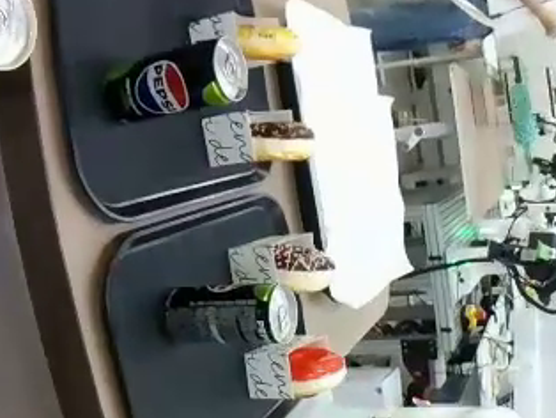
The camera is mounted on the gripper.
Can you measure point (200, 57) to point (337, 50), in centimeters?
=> I get 51.5 cm.
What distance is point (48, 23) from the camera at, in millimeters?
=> Somewhere near 476 mm.
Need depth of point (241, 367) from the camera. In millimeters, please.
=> Close to 679 mm.
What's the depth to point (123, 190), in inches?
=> Roughly 21.4 in.
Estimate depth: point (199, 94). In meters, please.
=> That's 0.492 m.
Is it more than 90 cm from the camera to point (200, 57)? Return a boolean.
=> False
